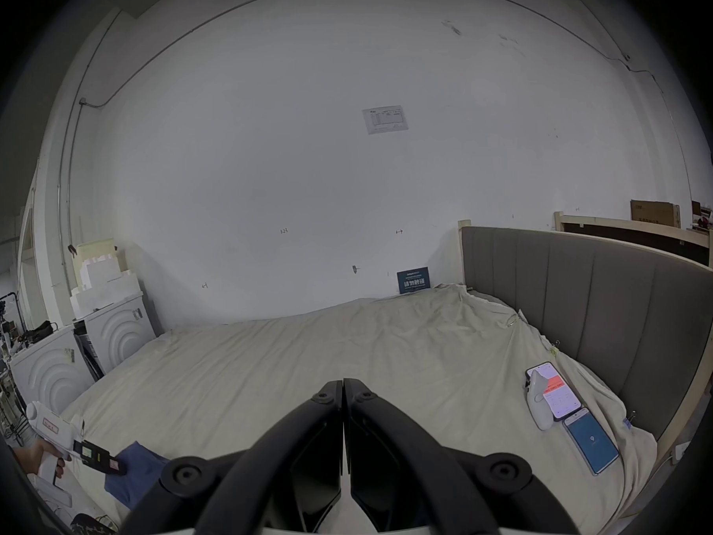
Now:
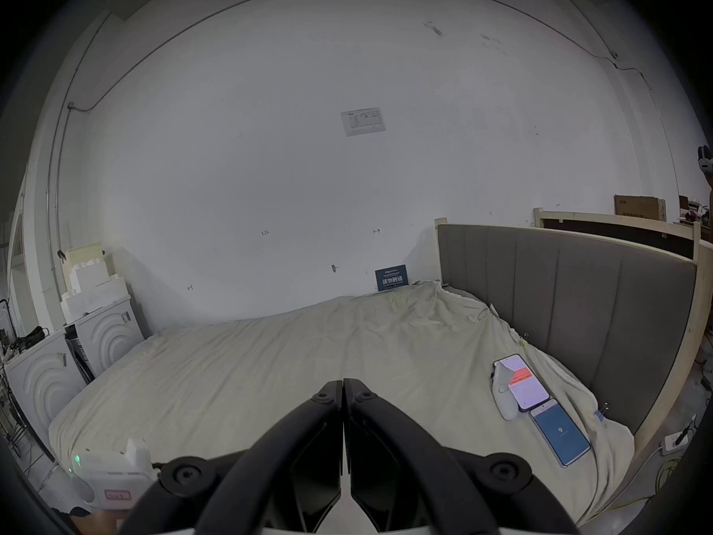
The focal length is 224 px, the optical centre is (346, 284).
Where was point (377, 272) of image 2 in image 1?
[399, 274]
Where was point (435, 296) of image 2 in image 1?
[461, 300]
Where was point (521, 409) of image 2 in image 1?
[556, 419]
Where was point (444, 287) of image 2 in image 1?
[469, 290]
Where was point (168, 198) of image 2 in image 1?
[183, 194]
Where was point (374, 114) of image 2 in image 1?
[396, 112]
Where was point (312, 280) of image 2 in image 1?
[332, 281]
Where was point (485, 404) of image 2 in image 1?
[520, 413]
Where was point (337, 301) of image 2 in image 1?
[358, 303]
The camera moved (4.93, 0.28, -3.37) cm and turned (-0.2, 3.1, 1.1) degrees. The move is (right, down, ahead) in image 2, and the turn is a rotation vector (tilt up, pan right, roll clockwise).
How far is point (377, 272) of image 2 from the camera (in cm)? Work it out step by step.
Same point in image 1: (399, 274)
Lens distortion: small
Corrected for the turn = (399, 274) rotated by (0.2, -3.1, -1.1) degrees = (386, 272)
Disparity in x = 386 - 377 = 9 px, too small to triangulate
Depth ≈ 125.9 cm
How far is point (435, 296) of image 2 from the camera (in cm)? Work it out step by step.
Same point in image 1: (461, 300)
Lens distortion: too large to triangulate
Depth ≈ 91.5 cm
